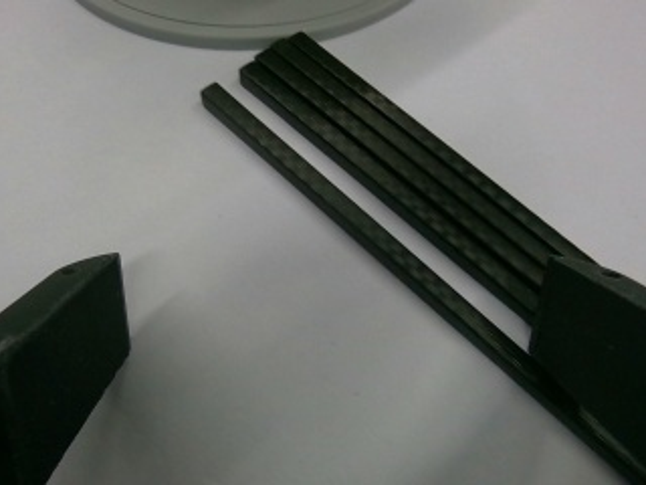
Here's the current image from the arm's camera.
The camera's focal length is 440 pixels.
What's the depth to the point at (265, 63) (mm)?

Around 128 millimeters.

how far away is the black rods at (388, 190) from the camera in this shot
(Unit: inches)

4.4 inches or so.

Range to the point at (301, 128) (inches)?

The depth is 4.8 inches.

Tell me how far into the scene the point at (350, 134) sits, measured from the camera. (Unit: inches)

That's 4.7 inches.

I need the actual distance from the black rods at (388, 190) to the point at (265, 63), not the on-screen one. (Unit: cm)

5.4 centimeters

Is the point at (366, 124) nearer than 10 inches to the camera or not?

yes

